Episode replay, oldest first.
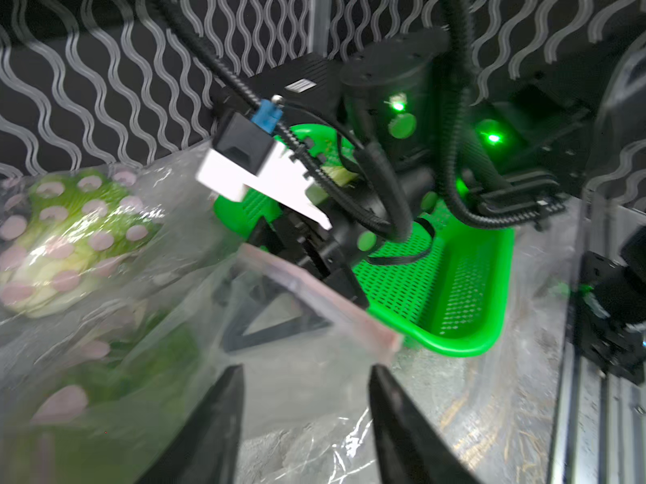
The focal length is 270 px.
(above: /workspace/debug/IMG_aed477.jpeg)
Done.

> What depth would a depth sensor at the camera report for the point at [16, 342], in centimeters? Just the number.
31.0
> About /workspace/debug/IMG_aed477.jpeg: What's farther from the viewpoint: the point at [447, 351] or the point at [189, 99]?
point at [189, 99]
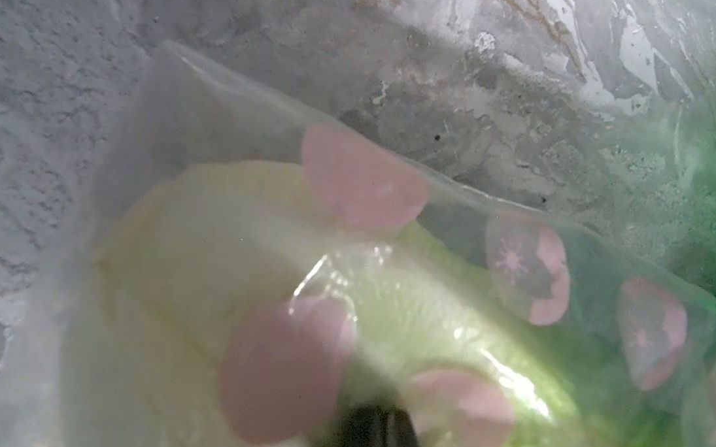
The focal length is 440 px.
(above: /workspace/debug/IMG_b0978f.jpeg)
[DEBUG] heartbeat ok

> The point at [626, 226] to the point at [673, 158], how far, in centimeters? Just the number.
4.4
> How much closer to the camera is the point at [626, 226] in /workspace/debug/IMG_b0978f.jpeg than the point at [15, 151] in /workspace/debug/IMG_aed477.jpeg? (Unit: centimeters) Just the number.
16.8
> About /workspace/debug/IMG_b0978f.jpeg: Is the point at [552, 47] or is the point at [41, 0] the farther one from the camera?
point at [552, 47]
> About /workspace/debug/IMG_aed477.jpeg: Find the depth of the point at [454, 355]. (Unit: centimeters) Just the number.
27.1
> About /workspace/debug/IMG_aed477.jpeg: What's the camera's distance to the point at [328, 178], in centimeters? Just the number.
17.3
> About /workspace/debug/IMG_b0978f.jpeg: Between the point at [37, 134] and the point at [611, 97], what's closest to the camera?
point at [37, 134]
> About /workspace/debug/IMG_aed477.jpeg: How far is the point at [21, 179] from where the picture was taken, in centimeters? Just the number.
32.9
